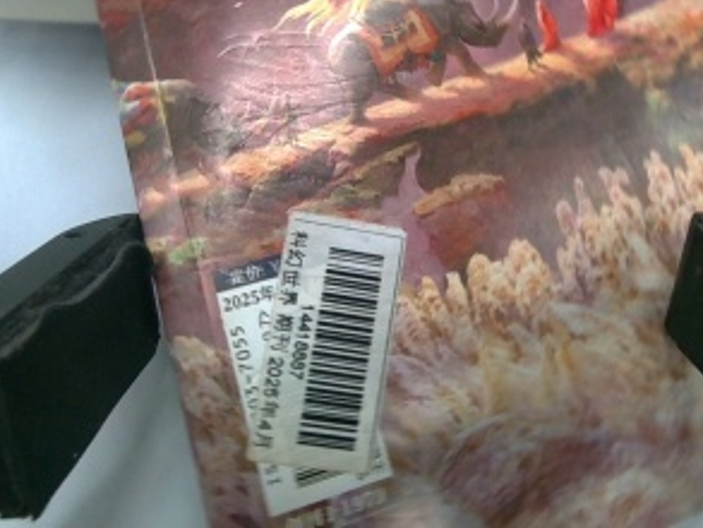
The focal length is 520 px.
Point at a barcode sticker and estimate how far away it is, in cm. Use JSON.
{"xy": [327, 339], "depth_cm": 8.2}
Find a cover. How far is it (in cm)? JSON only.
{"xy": [512, 102], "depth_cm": 9.3}
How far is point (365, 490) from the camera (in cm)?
8.0
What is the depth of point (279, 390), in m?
0.080
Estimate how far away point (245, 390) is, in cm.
7.9
